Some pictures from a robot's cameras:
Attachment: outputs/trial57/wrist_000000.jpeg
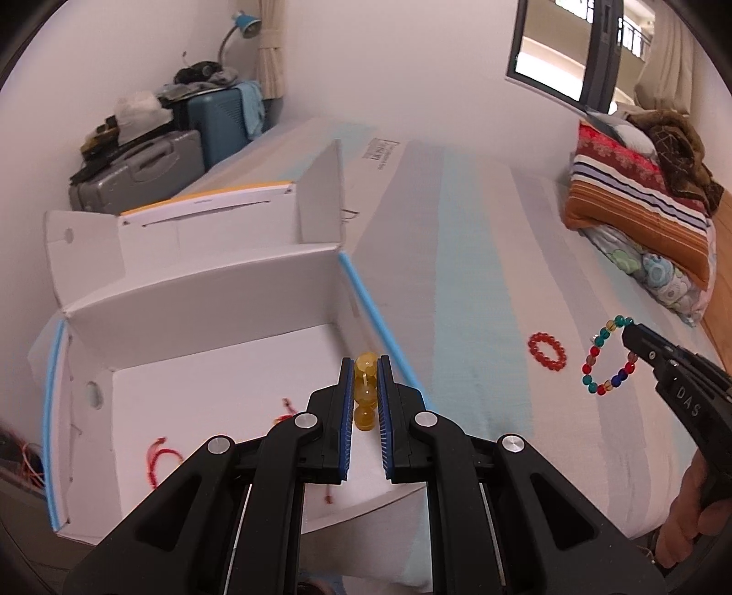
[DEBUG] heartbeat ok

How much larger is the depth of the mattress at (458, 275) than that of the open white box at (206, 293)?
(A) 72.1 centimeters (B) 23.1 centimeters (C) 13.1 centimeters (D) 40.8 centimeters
(B) 23.1 centimeters
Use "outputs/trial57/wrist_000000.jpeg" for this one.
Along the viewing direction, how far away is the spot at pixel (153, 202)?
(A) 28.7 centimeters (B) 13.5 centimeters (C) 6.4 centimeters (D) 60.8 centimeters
(D) 60.8 centimeters
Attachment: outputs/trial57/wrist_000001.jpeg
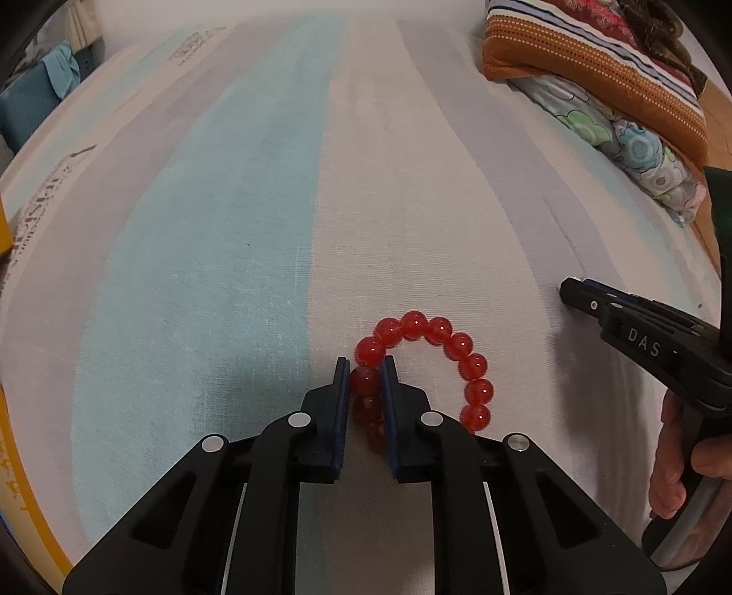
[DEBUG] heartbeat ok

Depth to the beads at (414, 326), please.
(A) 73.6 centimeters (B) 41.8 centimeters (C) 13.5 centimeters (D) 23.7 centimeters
(C) 13.5 centimeters
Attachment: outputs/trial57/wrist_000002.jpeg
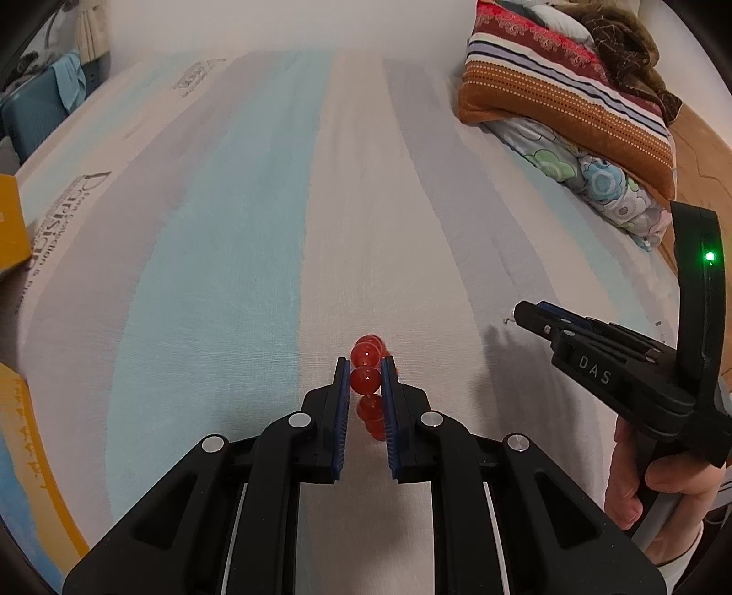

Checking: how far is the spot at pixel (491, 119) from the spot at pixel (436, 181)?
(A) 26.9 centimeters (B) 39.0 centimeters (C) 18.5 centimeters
(B) 39.0 centimeters
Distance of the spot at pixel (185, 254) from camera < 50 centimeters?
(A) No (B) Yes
(B) Yes
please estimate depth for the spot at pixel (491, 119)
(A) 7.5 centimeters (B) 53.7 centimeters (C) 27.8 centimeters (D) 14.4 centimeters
(B) 53.7 centimeters
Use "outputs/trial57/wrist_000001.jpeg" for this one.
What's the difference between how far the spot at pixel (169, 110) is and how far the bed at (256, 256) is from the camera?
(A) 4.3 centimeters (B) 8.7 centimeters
(B) 8.7 centimeters
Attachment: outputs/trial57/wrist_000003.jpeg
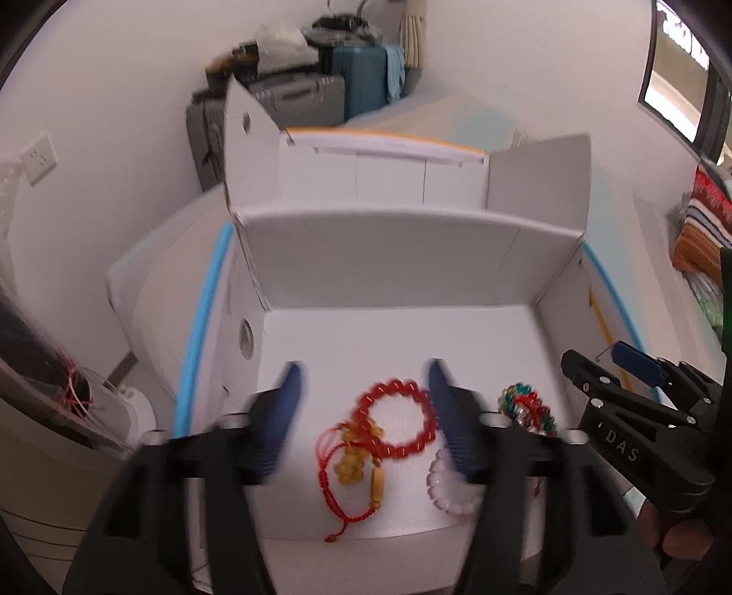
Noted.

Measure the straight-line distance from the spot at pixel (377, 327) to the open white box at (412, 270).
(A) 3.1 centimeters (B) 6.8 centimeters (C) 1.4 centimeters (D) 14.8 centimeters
(B) 6.8 centimeters
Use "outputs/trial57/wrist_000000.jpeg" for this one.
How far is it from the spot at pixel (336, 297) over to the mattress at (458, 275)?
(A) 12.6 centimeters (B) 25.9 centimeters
(B) 25.9 centimeters
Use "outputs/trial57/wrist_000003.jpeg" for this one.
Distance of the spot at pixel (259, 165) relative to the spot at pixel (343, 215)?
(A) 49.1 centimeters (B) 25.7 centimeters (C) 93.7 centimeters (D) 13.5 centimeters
(D) 13.5 centimeters
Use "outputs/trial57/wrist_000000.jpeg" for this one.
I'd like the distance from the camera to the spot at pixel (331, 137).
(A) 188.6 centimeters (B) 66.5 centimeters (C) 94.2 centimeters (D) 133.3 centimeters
(C) 94.2 centimeters
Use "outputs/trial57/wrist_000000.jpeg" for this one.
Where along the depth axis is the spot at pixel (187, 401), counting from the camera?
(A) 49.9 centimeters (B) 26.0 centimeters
(B) 26.0 centimeters
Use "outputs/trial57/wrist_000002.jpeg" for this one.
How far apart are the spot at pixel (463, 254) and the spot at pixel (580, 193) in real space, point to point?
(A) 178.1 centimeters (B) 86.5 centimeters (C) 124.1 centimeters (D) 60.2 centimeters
(D) 60.2 centimeters
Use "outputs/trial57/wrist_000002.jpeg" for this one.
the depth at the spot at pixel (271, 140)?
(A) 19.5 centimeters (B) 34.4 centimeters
(B) 34.4 centimeters
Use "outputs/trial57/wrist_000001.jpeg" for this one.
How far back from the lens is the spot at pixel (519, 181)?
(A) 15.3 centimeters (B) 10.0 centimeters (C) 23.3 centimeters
(C) 23.3 centimeters
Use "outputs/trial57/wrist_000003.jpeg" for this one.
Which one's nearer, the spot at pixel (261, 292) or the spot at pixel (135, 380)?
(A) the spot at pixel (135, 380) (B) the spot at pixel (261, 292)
(B) the spot at pixel (261, 292)
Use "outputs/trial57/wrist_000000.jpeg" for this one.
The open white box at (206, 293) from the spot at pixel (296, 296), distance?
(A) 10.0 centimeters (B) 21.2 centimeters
(A) 10.0 centimeters
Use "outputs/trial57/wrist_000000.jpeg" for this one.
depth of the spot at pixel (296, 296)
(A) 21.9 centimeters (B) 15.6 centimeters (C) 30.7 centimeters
(C) 30.7 centimeters
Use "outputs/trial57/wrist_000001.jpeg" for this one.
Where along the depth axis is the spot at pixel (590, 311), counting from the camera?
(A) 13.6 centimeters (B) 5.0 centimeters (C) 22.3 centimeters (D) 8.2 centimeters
(A) 13.6 centimeters
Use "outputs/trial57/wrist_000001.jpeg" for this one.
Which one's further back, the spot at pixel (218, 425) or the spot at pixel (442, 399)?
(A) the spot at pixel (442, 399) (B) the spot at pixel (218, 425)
(A) the spot at pixel (442, 399)
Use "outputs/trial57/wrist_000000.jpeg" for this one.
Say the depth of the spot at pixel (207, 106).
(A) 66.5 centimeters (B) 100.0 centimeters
(A) 66.5 centimeters
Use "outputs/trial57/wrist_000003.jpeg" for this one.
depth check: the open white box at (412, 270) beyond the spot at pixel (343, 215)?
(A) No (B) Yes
(B) Yes
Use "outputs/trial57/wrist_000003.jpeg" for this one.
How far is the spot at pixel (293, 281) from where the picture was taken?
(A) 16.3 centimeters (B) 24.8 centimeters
(B) 24.8 centimeters
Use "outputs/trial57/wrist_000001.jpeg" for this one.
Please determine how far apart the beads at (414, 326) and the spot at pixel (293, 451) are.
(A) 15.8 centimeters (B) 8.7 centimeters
(B) 8.7 centimeters
